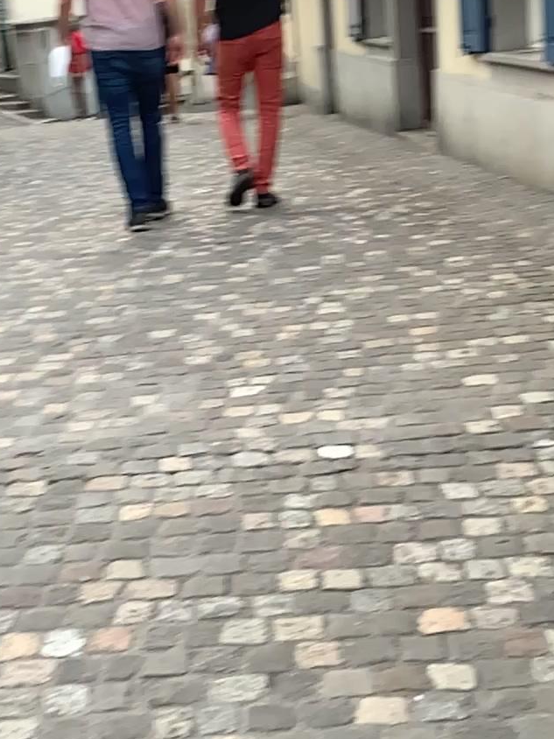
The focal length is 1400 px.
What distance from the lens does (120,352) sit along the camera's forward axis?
15.5ft

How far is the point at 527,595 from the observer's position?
9.45ft

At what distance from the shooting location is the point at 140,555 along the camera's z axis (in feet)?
10.4

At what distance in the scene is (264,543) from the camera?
318cm

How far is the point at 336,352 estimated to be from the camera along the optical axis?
4.56 m

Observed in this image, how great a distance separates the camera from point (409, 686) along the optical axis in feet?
8.48
